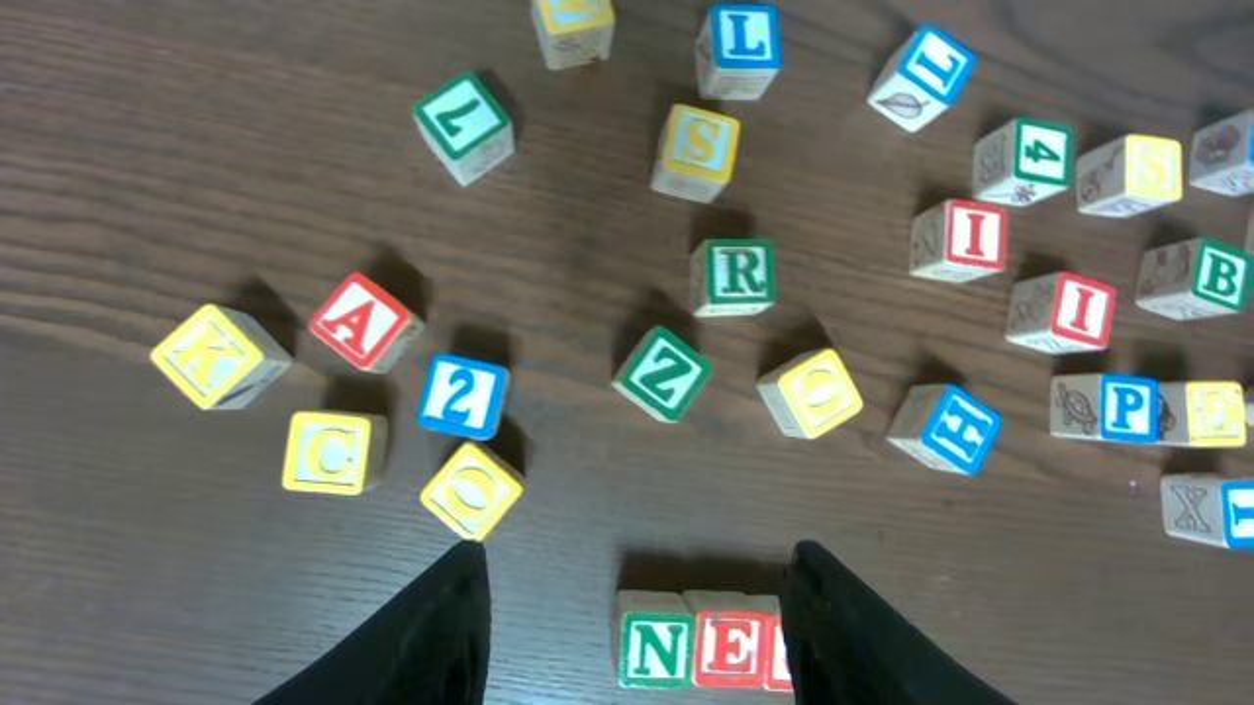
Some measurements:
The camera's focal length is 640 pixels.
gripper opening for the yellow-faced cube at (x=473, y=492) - 0.030 m
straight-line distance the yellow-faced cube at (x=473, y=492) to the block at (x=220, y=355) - 0.109 m
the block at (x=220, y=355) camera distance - 0.241 m
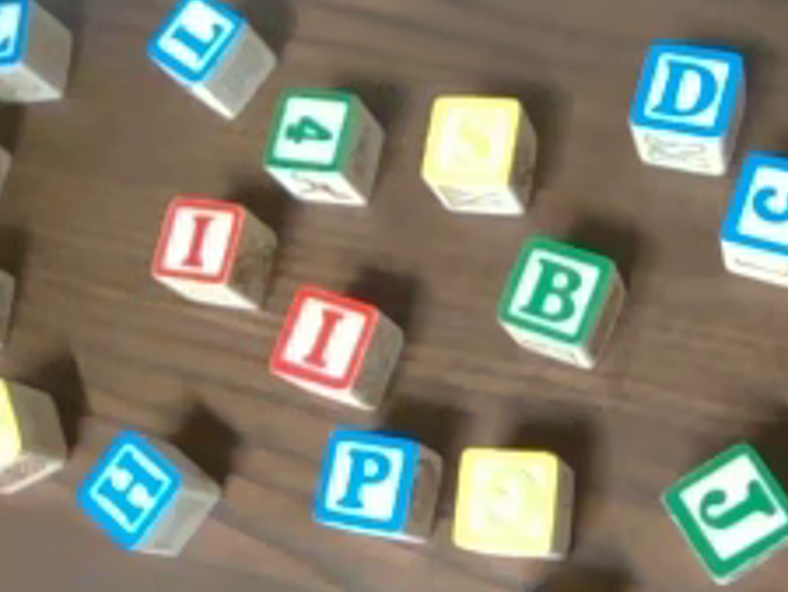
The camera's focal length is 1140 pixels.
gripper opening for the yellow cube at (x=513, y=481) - 0.035 m
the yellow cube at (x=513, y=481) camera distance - 0.346 m
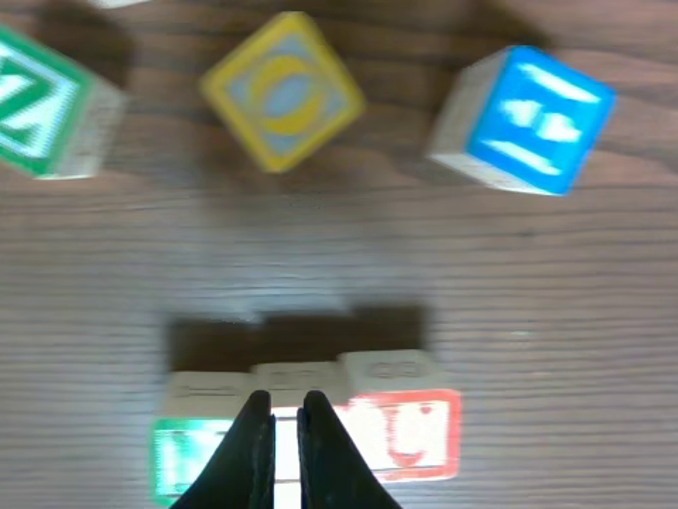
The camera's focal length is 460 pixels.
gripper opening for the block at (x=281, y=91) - 0.031 m
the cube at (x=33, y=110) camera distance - 0.115 m
